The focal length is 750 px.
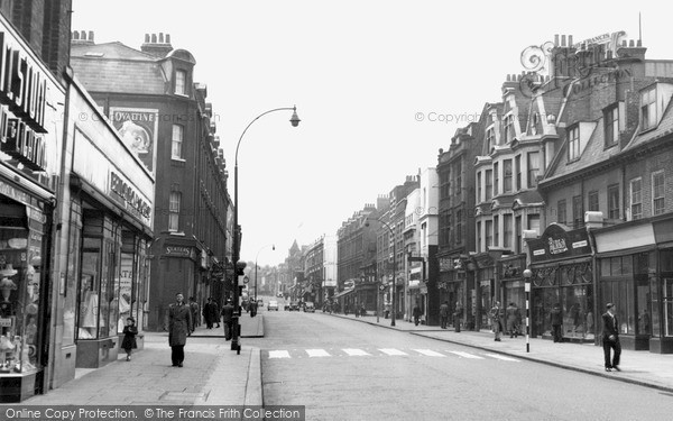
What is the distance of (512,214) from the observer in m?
42.4

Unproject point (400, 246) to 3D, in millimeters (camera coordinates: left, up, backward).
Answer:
(-6451, -3590, -74562)

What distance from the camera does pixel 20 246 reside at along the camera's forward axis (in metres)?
12.0

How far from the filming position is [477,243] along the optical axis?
47156mm

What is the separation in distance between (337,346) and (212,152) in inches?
1160

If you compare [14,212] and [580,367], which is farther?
[580,367]

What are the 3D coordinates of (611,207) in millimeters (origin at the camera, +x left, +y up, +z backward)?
(-11510, 141, -31156)

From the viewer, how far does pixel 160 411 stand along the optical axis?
10.8m

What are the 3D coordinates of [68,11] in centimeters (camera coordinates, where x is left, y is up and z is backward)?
(508, 377, -1415)

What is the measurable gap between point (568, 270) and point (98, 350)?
23511mm

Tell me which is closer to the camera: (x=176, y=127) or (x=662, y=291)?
(x=662, y=291)

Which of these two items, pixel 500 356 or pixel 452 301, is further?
pixel 452 301

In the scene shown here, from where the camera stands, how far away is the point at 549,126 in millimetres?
38969

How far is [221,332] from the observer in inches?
1485

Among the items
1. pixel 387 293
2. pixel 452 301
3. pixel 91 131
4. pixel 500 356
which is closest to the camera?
pixel 91 131

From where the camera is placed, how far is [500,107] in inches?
1853

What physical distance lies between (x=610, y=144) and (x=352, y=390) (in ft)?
69.9

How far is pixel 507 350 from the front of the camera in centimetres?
2669

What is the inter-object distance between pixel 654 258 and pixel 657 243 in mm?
778

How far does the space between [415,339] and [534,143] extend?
12.8 m

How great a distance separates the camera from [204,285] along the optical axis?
52.3 meters

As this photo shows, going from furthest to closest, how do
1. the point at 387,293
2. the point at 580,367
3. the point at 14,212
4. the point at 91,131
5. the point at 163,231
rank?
the point at 387,293 → the point at 163,231 → the point at 580,367 → the point at 91,131 → the point at 14,212

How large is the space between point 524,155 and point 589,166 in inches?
337
